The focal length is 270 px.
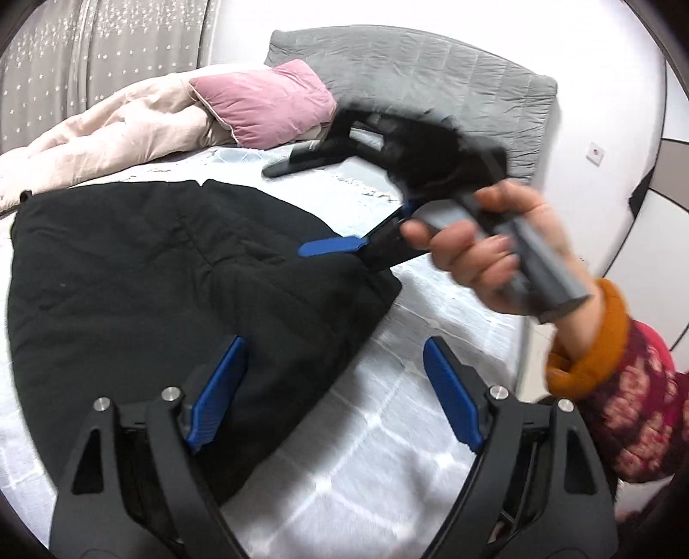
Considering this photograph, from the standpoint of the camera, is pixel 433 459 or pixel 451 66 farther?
pixel 451 66

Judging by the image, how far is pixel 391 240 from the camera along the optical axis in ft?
0.659

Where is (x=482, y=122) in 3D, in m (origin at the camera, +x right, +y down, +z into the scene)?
(0.650, -0.684, 0.904)

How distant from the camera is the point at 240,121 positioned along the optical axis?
2.387ft

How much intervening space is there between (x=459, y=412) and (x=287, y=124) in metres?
1.007

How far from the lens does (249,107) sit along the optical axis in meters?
0.736

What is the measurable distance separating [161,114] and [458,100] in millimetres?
1203

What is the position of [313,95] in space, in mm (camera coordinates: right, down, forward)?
(-105, -794, 968)

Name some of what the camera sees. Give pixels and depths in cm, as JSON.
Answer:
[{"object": "bed", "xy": [387, 430], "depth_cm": 24.3}]

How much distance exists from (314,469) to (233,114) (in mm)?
939

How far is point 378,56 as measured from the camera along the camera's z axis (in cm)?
101.6

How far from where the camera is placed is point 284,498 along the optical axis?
16.9 cm

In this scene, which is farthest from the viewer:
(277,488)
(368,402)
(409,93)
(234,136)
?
(409,93)

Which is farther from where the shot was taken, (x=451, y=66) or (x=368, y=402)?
(x=451, y=66)

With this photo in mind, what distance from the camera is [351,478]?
0.195 metres

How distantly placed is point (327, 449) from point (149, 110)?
99.3cm

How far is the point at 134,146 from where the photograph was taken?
1.760 feet

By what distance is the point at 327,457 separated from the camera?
210 mm
